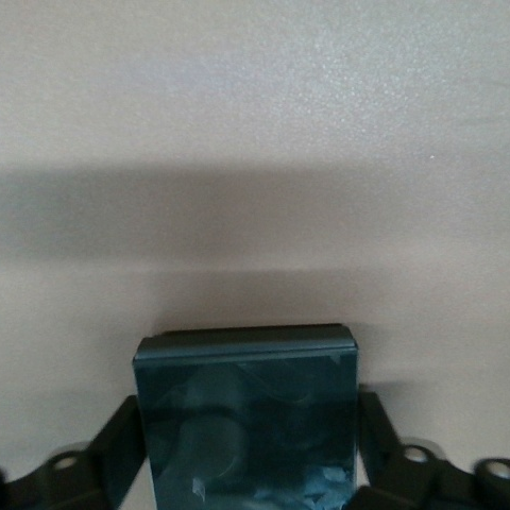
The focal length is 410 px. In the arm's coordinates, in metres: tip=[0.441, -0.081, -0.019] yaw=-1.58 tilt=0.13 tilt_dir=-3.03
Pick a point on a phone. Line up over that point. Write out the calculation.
Phone: at (245, 410)
Going straight down, the gripper lands at: (252, 406)
Error right in the image ≈ 0.000 m
Error up in the image ≈ 0.020 m
Image right, in the arm's axes = (cos(yaw), sin(yaw)) = (cos(-1.58), sin(-1.58)) = (-0.009, -1.000)
Image up, in the arm's axes = (-sin(yaw), cos(yaw)) = (1.000, -0.009)
Move = error right × image right + error up × image up = 0.000 × (-0.009, -1.000) + 0.020 × (1.000, -0.009) = (0.020, 0.000) m
New position = tip + move = (0.441, -0.081) + (0.020, 0.000) = (0.461, -0.081) m
Length of the move = √(0.020² + 0.000²) = 0.02000 m
Lined up to begin with (within 0.02 m)? 0.02000 ≥ 0.02, so no
